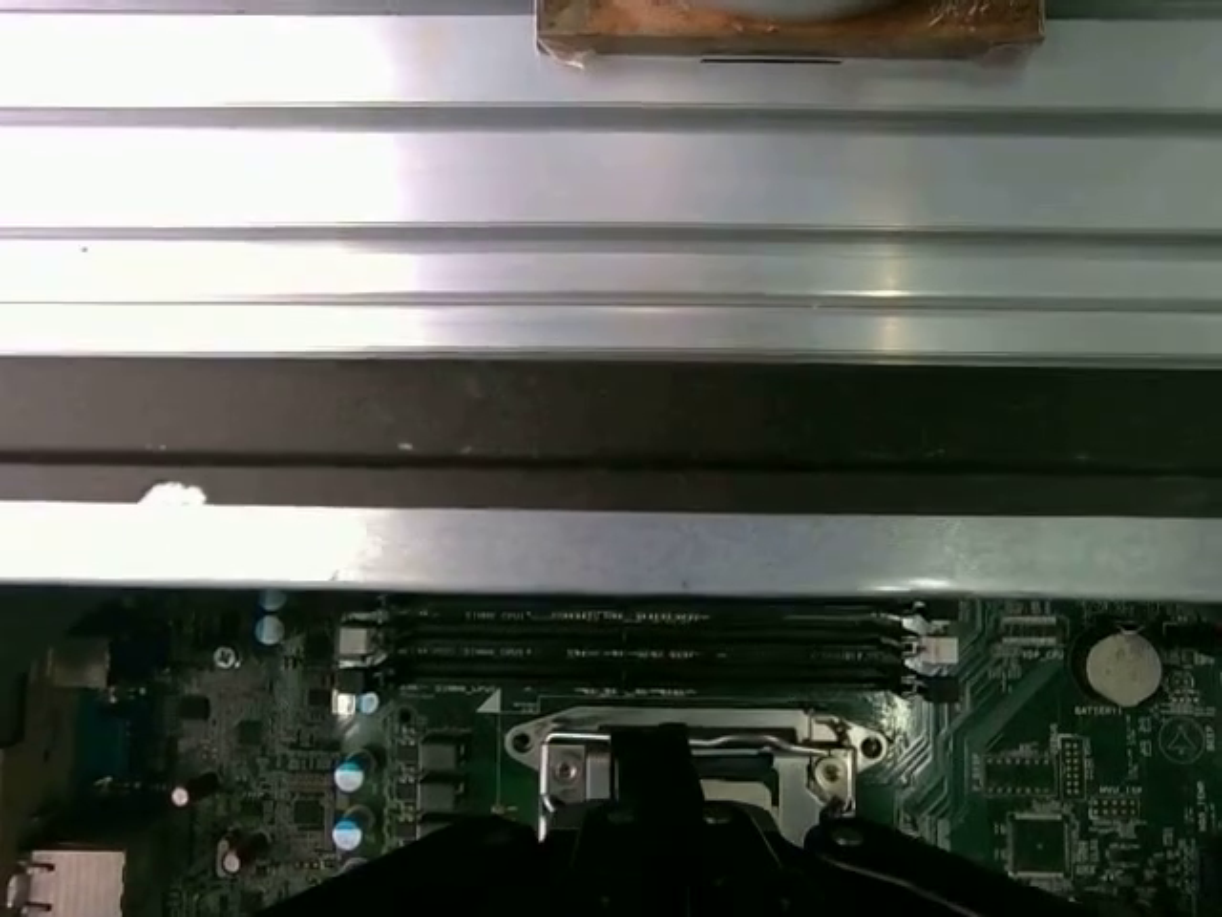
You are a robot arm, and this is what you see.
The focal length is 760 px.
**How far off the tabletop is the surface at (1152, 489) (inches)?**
7.2

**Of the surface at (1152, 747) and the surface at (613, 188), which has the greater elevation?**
surface at (1152, 747)

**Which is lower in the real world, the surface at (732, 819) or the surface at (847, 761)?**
surface at (847, 761)

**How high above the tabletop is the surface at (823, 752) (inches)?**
1.7

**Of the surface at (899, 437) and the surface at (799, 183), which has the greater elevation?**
surface at (899, 437)

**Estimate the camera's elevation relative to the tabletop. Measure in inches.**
9.5

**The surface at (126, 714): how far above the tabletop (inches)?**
1.7

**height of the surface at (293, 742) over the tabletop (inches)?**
1.5

